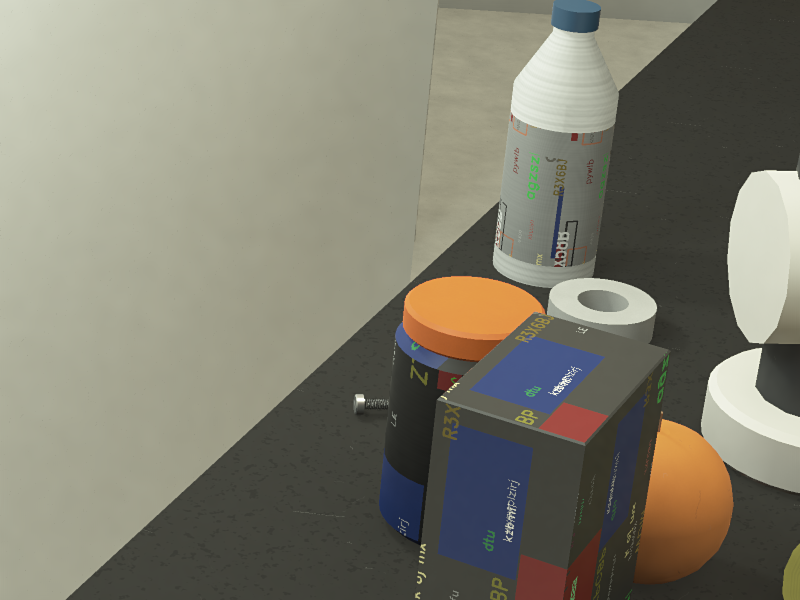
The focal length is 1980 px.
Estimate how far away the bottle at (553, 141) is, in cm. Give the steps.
True span ≈ 6.6 cm
Edges: (507, 136), (610, 149)
Apparent span = sqrt((610 - 507)^2 + (149 - 136)^2) = 104 px
Distance from the camera = focal length * true span / apparent span = 1980 * 6.6 / 104 = 125.7 cm
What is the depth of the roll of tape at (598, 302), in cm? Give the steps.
True span ≈ 6.8 cm
Edges: (551, 289), (654, 318)
Apparent span = sqrt((654 - 551)^2 + (318 - 289)^2) = 107 px
Distance from the camera = focal length * true span / apparent span = 1980 * 6.8 / 107 = 125.8 cm
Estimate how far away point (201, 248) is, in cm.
178.7
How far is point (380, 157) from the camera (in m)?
2.16
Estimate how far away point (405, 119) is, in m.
2.21
